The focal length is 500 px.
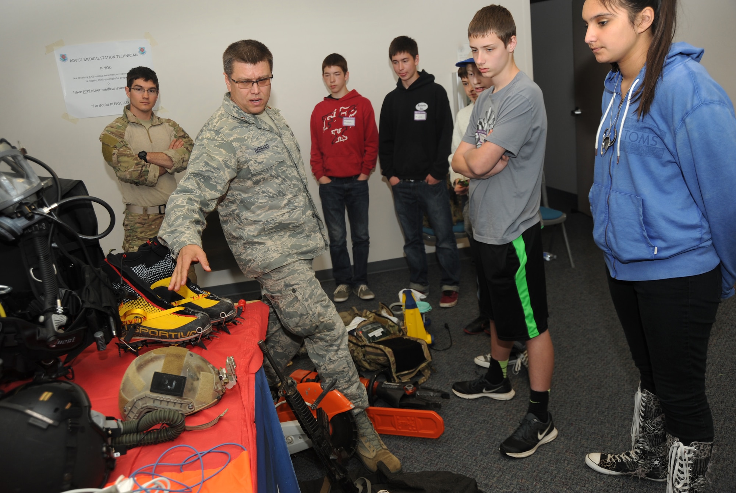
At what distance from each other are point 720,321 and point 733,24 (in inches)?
132

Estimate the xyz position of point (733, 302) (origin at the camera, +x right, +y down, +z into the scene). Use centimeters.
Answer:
(230, 35, 314)

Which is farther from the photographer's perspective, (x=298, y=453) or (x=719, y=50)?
(x=719, y=50)

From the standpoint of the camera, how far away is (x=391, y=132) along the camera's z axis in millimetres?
3830

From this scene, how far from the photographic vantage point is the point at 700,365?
1441 mm

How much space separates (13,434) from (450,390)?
2.08 metres

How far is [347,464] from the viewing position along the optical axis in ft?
6.78

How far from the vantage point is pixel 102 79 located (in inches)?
152

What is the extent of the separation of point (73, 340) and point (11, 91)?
3550 mm

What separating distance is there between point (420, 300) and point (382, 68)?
205cm

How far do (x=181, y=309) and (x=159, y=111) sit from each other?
2868mm

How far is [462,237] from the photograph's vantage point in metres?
4.07

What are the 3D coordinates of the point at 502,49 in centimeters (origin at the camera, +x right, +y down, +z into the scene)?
(49, -71, 180)

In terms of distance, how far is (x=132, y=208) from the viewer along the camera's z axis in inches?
137

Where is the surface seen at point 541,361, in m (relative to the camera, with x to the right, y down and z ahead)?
(0.70, 0.47, 2.02)

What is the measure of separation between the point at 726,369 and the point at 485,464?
136 centimetres

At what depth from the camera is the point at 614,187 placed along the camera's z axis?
1.45 m

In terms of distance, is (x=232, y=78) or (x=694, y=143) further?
(x=232, y=78)

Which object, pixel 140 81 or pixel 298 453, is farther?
pixel 140 81

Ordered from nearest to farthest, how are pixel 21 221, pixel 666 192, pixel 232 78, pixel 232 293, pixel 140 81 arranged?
pixel 21 221 → pixel 666 192 → pixel 232 78 → pixel 140 81 → pixel 232 293

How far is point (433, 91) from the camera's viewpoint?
3660 millimetres

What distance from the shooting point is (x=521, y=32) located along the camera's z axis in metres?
4.29

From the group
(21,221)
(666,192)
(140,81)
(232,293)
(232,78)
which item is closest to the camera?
(21,221)
